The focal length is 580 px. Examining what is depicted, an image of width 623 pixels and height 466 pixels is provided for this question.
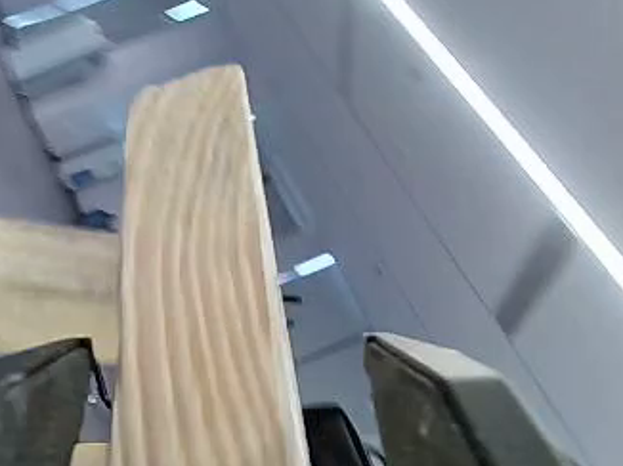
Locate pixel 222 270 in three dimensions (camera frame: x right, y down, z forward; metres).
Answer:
(-0.018, 0.007, 0.114)

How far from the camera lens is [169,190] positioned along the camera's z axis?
127 millimetres

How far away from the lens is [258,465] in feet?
0.28

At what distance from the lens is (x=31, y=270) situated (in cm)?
12.7

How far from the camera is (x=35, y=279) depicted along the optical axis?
126 millimetres

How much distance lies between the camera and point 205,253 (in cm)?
11.7

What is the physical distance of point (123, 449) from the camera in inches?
3.42

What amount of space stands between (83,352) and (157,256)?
0.082ft

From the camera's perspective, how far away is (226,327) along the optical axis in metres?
0.10

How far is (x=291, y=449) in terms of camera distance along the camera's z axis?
0.291ft

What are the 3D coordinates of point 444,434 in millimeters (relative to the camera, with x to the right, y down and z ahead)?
(16, 25, 69)

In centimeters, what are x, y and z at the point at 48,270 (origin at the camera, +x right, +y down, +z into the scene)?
(-5.9, 0.8, 12.7)

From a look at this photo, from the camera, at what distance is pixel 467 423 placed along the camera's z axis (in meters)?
0.07
